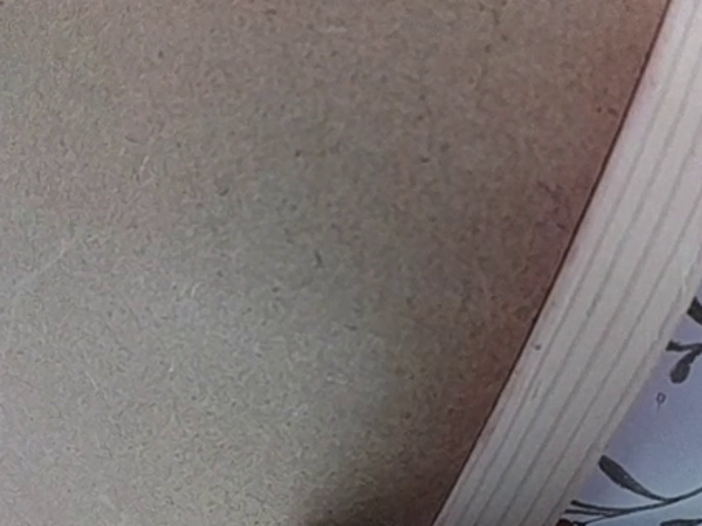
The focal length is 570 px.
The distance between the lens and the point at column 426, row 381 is 7.9 centimeters.
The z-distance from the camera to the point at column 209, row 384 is 9.5 centimeters.
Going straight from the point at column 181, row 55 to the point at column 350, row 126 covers 3.1 centimeters.
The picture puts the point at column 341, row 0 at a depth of 7.1 centimeters.
